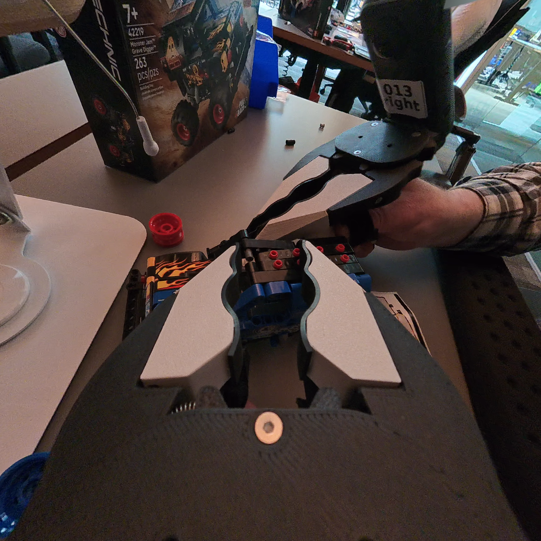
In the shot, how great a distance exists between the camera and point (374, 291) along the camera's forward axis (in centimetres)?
25.6

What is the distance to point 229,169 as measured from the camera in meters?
0.330

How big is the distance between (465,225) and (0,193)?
40.0 centimetres

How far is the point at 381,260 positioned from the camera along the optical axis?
0.289 meters

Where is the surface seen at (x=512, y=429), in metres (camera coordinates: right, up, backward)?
(0.195, -0.128, -0.183)

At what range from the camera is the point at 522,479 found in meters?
0.166

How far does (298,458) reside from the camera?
0.045 metres

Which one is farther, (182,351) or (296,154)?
(296,154)

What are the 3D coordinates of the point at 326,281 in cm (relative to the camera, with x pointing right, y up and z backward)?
(2.5, -0.5, -10.1)

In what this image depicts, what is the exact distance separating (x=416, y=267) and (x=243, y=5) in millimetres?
401

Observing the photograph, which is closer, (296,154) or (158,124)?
(158,124)

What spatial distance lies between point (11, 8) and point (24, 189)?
0.647 feet

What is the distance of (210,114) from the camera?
0.320 metres

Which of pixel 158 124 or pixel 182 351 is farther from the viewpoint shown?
pixel 158 124

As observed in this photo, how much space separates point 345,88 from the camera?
151.2 centimetres

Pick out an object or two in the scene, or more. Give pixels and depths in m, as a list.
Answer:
- truck chassis (272, 295): 0.127 m

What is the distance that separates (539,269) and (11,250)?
2684mm

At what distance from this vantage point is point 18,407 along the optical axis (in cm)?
14.1
